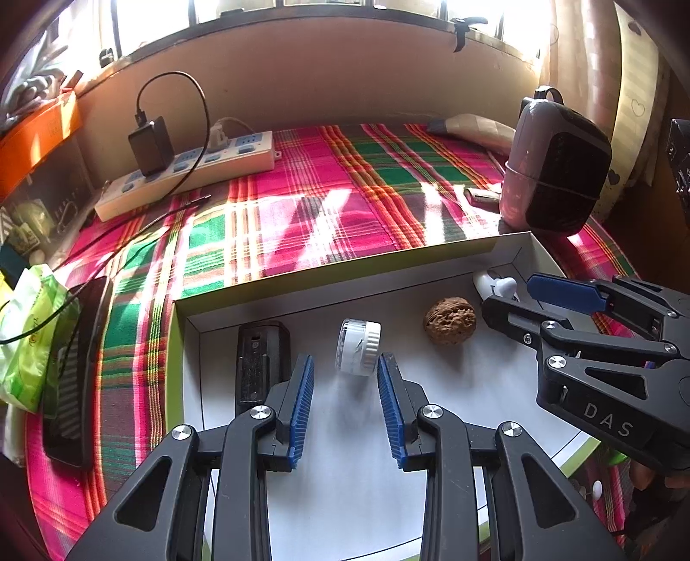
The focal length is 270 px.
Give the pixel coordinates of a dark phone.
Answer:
[73,367]

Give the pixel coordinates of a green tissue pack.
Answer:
(31, 340)

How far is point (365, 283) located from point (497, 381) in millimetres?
99

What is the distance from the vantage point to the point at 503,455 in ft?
0.18

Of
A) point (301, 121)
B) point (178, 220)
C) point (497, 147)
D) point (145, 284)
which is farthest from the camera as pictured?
point (301, 121)

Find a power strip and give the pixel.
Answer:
[182,168]

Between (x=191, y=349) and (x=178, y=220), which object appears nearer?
(x=191, y=349)

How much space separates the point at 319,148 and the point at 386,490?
0.35 m

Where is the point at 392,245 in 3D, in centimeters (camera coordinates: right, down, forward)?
(3.5, -3.6, 19.4)

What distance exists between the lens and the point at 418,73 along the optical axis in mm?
328

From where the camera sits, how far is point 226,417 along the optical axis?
118 mm

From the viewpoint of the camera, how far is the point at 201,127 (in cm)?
32.4

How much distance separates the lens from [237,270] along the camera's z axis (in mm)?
177

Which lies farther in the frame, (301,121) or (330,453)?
(301,121)

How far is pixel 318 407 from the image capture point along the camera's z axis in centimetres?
12.5

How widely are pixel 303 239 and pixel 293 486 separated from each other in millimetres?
164

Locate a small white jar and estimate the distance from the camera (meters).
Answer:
(358,351), 0.117 meters

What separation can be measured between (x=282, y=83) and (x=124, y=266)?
34.5 cm

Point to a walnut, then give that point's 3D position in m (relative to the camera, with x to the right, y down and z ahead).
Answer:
(450, 321), at (0.055, 0.015, 0.131)

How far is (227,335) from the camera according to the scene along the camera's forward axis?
0.15 metres

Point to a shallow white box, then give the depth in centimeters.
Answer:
(345, 280), 14.6 centimeters

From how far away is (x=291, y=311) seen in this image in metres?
0.15

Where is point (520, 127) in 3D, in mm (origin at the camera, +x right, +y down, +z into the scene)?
(144, -135, 150)
